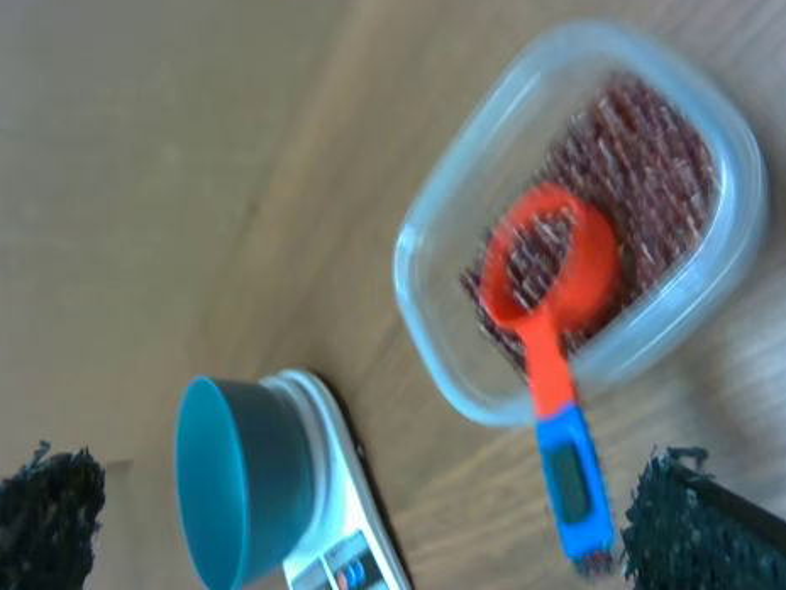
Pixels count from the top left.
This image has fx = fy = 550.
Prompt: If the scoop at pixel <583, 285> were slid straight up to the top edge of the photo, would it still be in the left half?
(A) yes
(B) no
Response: B

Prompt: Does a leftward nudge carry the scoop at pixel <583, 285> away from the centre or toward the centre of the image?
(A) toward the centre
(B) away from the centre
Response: A

